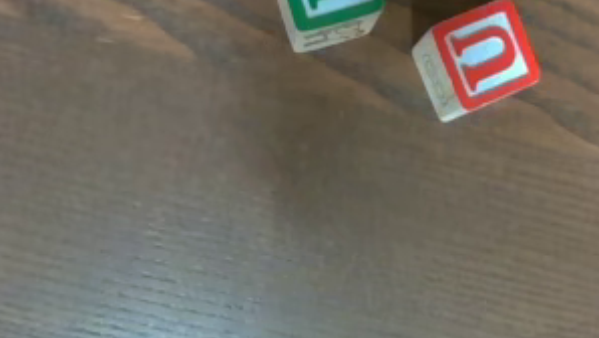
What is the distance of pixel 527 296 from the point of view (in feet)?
0.795

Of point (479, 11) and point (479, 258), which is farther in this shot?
point (479, 258)

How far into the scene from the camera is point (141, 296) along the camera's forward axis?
23.7cm

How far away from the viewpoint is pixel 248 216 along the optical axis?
9.44 inches

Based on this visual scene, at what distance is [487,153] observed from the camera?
0.803ft

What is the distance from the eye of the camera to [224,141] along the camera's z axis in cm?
24.1

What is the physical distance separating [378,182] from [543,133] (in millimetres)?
67

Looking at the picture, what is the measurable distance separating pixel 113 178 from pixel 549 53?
0.553 ft

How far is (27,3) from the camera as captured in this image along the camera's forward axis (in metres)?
0.241

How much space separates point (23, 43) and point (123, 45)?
3.4 cm

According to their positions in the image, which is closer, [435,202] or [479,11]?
[479,11]

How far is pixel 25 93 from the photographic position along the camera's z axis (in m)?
0.239

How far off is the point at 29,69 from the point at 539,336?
0.211 metres

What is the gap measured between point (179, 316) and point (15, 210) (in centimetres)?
6.8

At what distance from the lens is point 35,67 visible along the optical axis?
0.785ft

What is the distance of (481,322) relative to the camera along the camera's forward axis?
9.50 inches

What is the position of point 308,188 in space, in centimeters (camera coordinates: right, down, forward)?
(0.4, 0.7, 24.1)

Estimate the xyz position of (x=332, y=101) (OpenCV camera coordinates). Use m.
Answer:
(0.013, -0.024, 0.243)

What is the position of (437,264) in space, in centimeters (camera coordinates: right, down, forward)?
(5.2, 3.6, 24.2)

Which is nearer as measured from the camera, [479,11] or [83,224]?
[479,11]

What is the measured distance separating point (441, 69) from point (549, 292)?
97 millimetres
